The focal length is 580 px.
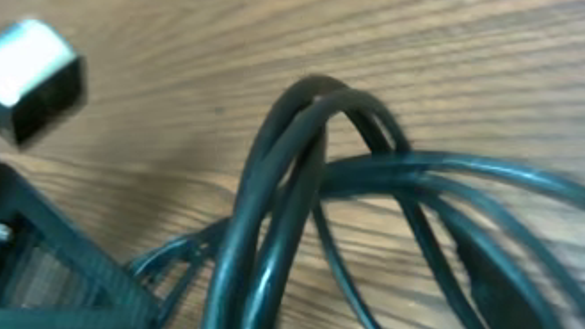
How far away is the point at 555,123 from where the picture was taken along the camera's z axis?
0.746 feet

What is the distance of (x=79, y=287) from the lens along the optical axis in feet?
0.672

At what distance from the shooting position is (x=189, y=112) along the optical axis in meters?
0.342

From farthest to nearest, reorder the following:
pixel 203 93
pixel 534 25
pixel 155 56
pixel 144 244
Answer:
pixel 155 56, pixel 203 93, pixel 144 244, pixel 534 25

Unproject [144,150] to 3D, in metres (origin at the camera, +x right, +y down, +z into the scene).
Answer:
(-0.091, -0.009, 0.346)

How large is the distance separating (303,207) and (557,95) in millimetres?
178

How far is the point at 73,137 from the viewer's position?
15.55 inches

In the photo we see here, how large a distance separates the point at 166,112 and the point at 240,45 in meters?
0.062

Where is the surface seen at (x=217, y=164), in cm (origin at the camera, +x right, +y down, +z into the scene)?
(-4.1, 0.0, 30.9)

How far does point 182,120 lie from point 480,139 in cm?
17.6

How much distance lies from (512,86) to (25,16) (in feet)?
1.551

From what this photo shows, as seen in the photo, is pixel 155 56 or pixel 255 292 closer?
pixel 255 292

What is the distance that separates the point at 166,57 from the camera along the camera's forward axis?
0.382m

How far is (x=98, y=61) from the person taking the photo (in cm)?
42.5

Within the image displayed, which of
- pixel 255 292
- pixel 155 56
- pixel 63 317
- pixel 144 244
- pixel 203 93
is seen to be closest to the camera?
pixel 255 292

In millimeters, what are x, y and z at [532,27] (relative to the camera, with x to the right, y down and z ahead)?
(100, -58, 253)

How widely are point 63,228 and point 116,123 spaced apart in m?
0.181

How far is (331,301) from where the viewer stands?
23.8cm

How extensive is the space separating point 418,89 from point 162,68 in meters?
0.183

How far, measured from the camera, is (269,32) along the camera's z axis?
33.9 centimetres

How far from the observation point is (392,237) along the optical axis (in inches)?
9.37

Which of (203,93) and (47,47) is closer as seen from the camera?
(47,47)

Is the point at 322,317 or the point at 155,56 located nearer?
the point at 322,317
